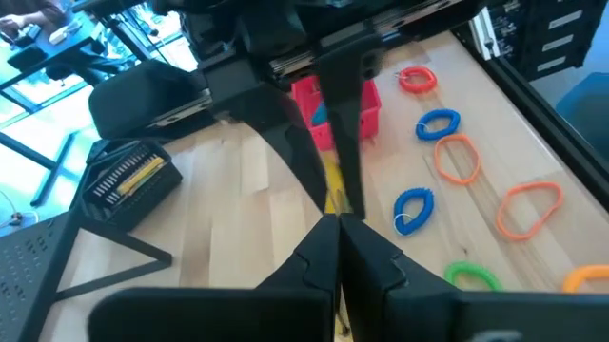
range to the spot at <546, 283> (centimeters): 26.2
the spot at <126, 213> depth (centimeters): 47.0
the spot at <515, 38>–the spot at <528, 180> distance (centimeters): 32.6
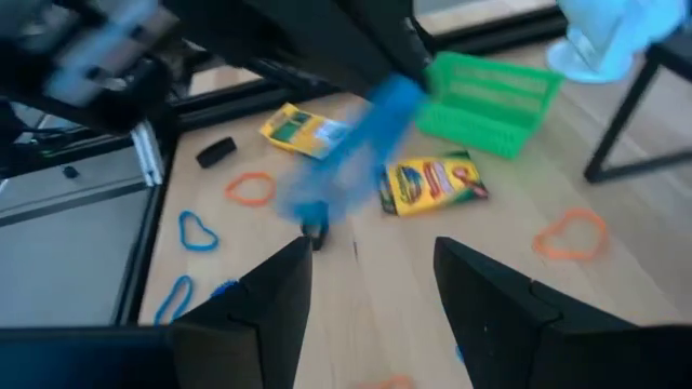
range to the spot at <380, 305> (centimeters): 32.1
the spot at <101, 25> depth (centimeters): 11.2
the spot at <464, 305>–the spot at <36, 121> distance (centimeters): 71.9
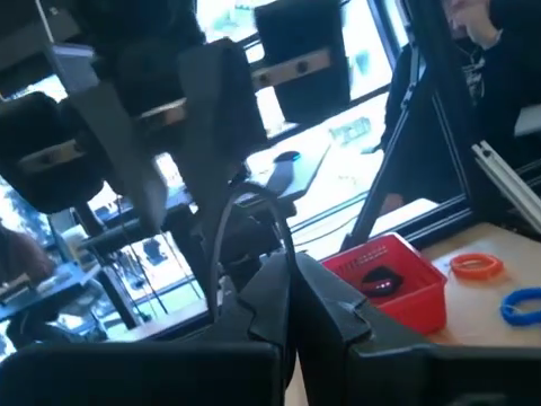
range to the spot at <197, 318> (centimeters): 58.9
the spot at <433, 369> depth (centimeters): 3.7
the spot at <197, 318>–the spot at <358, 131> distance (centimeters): 265.8
